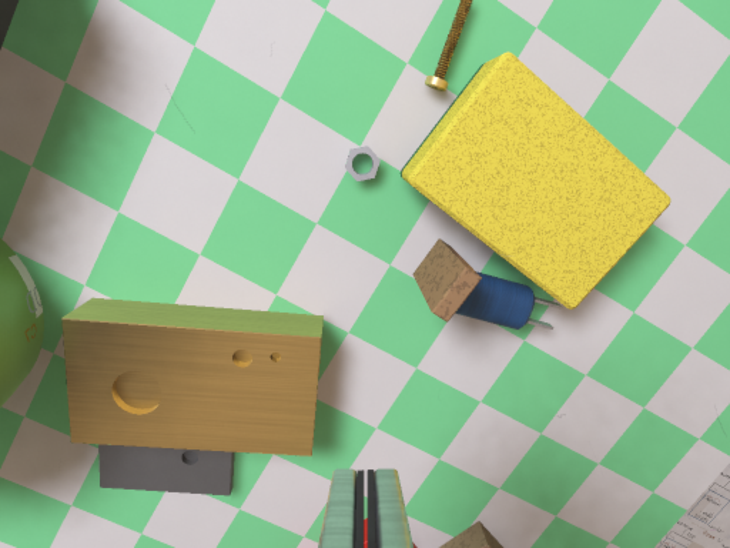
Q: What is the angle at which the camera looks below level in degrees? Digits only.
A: 74
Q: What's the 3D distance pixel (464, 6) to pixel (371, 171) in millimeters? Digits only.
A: 88
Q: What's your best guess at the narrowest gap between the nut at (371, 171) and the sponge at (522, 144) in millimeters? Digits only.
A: 13
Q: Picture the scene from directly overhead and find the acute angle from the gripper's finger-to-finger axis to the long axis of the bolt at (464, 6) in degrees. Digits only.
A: 70
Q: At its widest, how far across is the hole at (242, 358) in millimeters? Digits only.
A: 10
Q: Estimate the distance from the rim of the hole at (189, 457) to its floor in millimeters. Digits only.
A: 4
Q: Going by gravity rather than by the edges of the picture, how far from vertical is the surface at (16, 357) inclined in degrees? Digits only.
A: 6
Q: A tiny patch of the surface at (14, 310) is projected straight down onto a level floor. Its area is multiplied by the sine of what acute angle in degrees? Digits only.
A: 6
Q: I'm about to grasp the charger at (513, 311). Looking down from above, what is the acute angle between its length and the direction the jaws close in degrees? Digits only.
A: 16
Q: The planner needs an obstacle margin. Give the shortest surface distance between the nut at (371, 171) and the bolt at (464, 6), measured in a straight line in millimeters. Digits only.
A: 41
